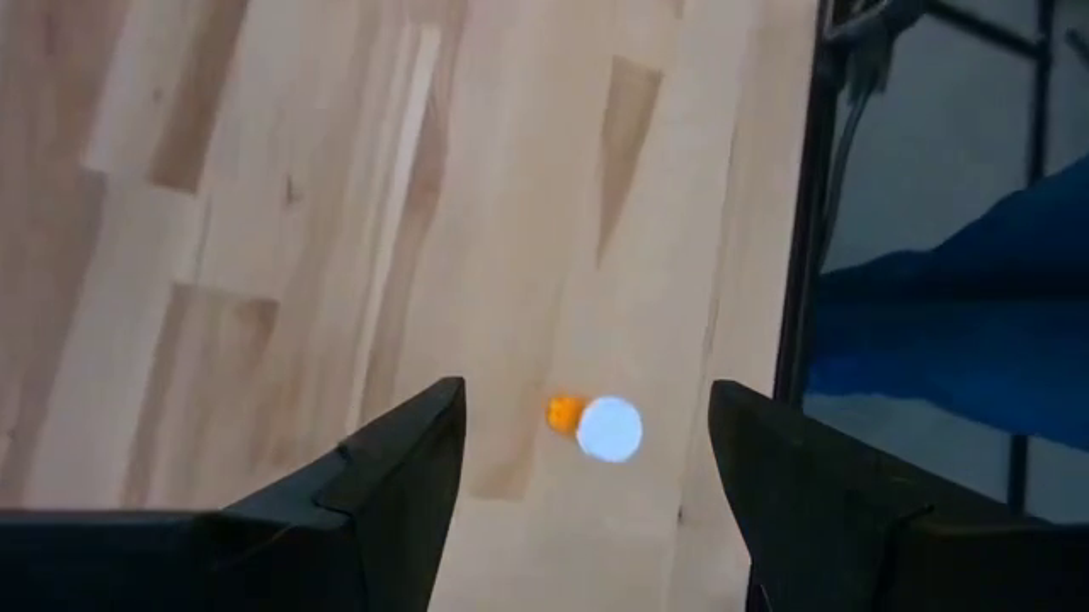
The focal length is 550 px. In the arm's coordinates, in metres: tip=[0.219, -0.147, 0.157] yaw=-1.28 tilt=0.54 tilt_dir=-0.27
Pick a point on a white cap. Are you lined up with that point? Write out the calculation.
White cap: pixel (596, 427)
Where the gripper would land: (460, 381)
Offset right in the picture ~ 0.048 m
Offset up in the picture ~ -0.018 m
Picture right, in the arm's axes = (cos(yaw), sin(yaw)) = (cos(-1.28), sin(-1.28)) = (0.287, -0.958)
Picture up, in the arm's axes = (-sin(yaw), cos(yaw)) = (0.958, 0.287)
Move = offset right * picture right + offset up * picture up = 0.048 * (0.287, -0.958) + (-0.018) * (0.958, 0.287) = (-0.003, -0.051) m
Goal = tip + move = (0.219, -0.147) + (-0.003, -0.051) = (0.216, -0.198) m
Length of the move = sqrt((-0.003)**2 + (-0.051)**2) = 0.051 m
Lined up (within 0.02 m)? 0.051 >= 0.02, so no
